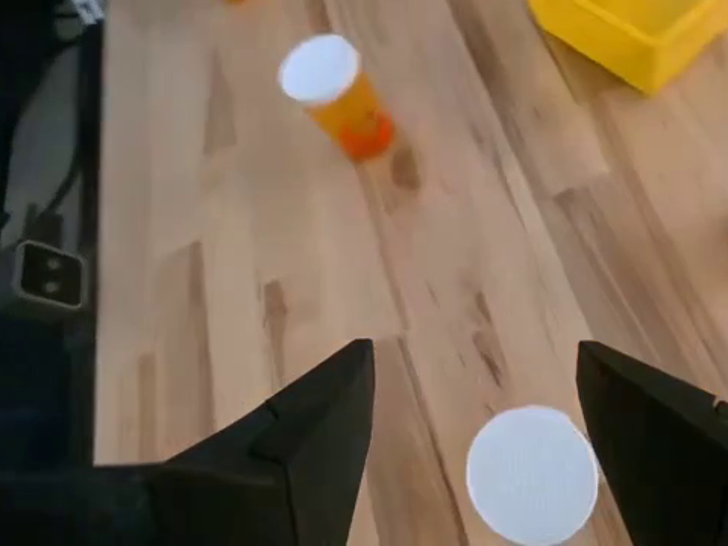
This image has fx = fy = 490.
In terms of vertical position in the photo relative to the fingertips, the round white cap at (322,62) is further up.
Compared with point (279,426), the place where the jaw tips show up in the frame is higher.
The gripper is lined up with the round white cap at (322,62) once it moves 7cm to the left and 7cm up.
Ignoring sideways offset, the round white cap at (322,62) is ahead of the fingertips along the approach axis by 20cm.
